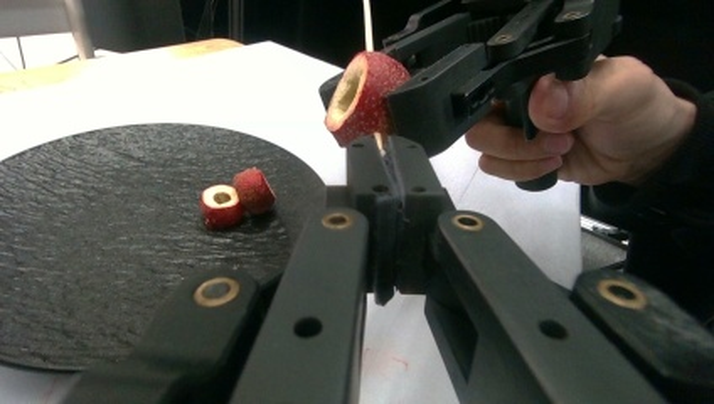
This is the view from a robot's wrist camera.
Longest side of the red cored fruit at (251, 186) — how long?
Somewhere around 0.029 m.
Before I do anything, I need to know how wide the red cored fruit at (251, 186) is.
0.019 m, roughly.
